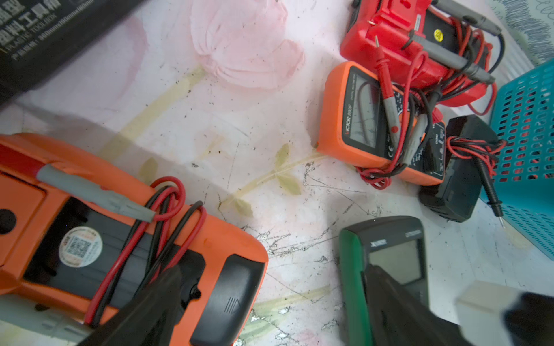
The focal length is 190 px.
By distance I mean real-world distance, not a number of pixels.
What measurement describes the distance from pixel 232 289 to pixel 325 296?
0.121 metres

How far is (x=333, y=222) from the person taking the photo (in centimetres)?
20.9

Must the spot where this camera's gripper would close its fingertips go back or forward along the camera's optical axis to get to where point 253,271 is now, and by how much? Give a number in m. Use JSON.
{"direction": "forward", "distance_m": 0.036}

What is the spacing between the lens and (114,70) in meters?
0.151

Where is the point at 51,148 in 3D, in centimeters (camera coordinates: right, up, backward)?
(-12.8, 1.1, -11.2)

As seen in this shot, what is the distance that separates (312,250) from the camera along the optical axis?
0.652 feet

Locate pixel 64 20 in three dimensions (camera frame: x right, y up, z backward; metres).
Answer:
(-0.129, 0.085, -0.119)

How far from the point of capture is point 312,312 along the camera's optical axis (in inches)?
7.66

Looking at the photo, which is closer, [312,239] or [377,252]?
[377,252]

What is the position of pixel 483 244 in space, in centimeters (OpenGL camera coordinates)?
(32.2, -11.0, -29.7)

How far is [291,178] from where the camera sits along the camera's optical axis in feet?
0.642

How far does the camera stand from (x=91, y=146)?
143 mm

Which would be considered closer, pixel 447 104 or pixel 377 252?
pixel 377 252

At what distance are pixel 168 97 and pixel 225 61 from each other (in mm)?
59

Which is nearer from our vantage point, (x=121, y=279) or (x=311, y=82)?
(x=121, y=279)

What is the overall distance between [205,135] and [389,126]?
0.168m

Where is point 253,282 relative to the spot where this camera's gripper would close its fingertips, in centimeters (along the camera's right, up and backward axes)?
(-1.4, -2.2, -3.6)

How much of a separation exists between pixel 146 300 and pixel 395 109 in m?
0.213

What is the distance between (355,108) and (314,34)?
104mm

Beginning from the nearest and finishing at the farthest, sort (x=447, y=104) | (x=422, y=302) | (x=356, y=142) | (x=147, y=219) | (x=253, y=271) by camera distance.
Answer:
(x=147, y=219) < (x=253, y=271) < (x=356, y=142) < (x=422, y=302) < (x=447, y=104)

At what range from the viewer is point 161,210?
117mm

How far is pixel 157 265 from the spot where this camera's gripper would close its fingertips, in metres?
0.067

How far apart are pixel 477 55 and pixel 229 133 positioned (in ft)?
0.896

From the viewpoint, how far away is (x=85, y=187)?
101mm

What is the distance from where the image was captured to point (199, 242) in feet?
0.393

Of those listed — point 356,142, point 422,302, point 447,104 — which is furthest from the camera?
point 447,104

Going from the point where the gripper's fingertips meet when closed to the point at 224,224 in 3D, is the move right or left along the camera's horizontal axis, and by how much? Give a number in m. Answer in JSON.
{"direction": "left", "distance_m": 0.035}
